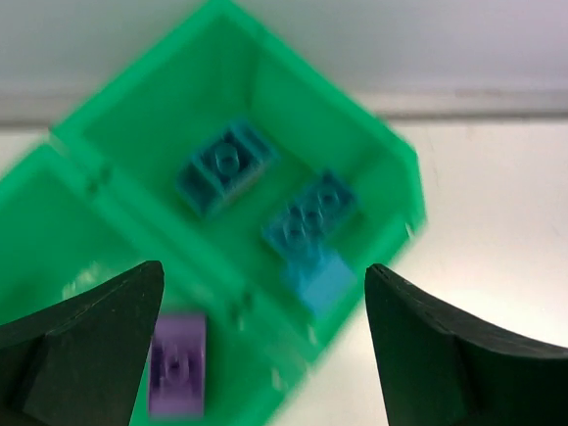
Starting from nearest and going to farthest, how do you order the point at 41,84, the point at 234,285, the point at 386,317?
the point at 386,317 < the point at 234,285 < the point at 41,84

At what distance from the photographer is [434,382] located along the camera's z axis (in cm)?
8.3

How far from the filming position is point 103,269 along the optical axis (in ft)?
0.78

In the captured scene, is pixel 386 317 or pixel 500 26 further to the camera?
pixel 500 26

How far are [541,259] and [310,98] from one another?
0.695 ft

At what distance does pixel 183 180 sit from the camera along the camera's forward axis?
0.23 meters

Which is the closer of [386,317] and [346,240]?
[386,317]

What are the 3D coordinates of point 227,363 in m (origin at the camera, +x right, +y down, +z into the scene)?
(-0.035, 0.093, 0.232)

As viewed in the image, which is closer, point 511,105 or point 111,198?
point 111,198

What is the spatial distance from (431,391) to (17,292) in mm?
234

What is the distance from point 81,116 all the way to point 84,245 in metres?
0.09

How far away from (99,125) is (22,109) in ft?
0.42

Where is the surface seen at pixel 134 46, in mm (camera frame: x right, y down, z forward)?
(-94, -104, 241)

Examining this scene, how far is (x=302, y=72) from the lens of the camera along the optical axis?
0.670 feet

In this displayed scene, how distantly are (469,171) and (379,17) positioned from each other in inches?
5.26

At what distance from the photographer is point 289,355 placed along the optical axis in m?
0.18

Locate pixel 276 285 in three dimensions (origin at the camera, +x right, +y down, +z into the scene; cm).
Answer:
(-0.5, 4.8, 25.1)

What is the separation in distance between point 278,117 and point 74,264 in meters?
0.16

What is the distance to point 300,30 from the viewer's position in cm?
23.7

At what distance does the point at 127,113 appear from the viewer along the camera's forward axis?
0.20 m

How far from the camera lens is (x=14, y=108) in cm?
26.3

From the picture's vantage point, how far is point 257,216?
0.26 metres

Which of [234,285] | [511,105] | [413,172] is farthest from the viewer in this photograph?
[511,105]
